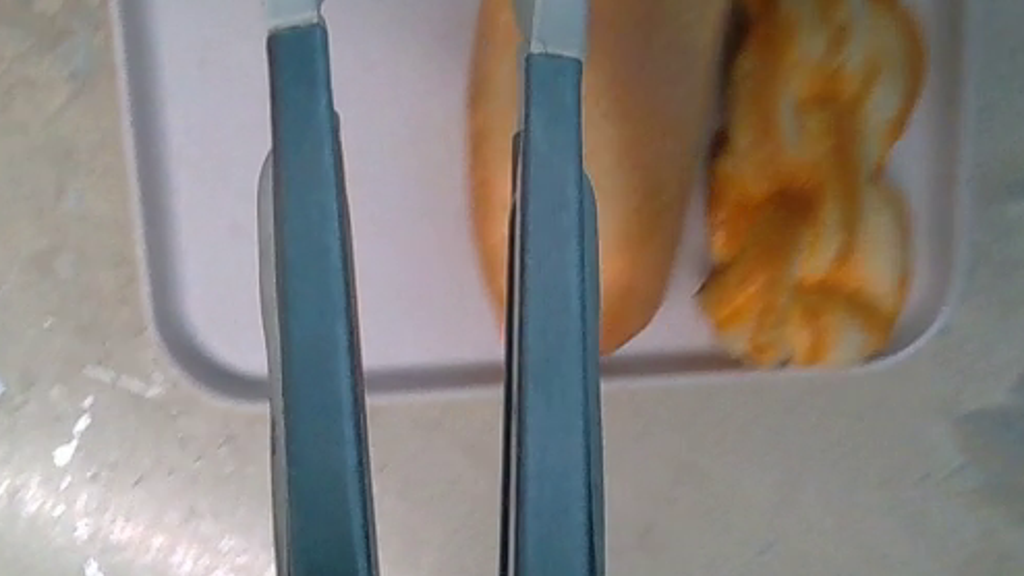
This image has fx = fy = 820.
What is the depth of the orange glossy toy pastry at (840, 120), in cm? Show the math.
Physical span ≈ 5.6 cm
Edge pixels: (728, 113), (904, 125)
Span in pixels = sqrt((904 - 728)^2 + (125 - 113)^2) = 176 px
Depth = focal length * physical span / span in pixels = 820 * 5.6 / 176 = 26.1 cm
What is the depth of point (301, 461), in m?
0.081
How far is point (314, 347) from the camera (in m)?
0.084
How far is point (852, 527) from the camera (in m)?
0.295
